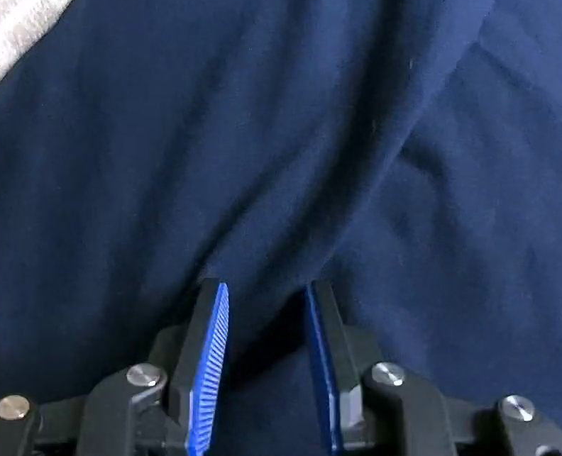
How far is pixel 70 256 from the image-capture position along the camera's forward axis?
0.433 feet

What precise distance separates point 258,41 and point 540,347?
13.5 cm

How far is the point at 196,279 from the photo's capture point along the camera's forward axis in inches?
4.97

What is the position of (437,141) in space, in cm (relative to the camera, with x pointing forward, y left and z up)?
(12.8, -4.9, 2.6)

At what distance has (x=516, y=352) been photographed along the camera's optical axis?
0.379 feet

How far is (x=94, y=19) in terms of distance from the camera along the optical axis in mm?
147

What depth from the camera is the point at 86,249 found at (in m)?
0.13

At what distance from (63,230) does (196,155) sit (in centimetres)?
5.2

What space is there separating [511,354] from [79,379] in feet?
0.44

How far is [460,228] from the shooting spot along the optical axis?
12.3 cm

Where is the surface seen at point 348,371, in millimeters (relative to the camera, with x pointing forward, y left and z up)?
(84, -13, -29)

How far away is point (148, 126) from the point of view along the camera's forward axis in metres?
0.14

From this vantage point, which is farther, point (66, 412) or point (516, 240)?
point (516, 240)

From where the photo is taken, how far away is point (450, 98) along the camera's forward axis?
0.427ft

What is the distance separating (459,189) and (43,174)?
0.455 ft

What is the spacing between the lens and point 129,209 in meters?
0.13

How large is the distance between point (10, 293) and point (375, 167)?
0.13 meters

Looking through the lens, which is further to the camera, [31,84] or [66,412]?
[31,84]

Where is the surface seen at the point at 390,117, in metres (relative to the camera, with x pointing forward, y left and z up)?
(0.125, -0.033, 0.032)
